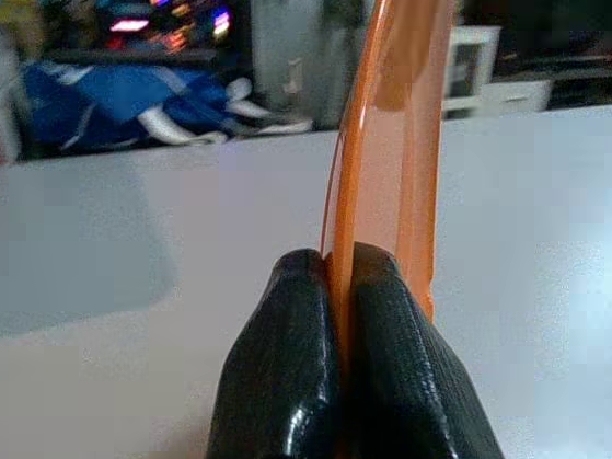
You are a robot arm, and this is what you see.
**Question:** How far back from the spot at pixel (412, 140) is the spot at pixel (224, 102) along the optical axis?
**Answer:** 74.2 centimetres

**Question:** How far back from the spot at pixel (348, 357) is the spot at pixel (426, 0) along the optical axis?
**Answer:** 9.5 centimetres

**Question:** How far back from the spot at pixel (311, 300) is the spot at pixel (34, 27) along the optical axis?
**Answer:** 71.3 centimetres

**Question:** What's the depth to the spot at pixel (420, 110)?
**Answer:** 18.4 centimetres

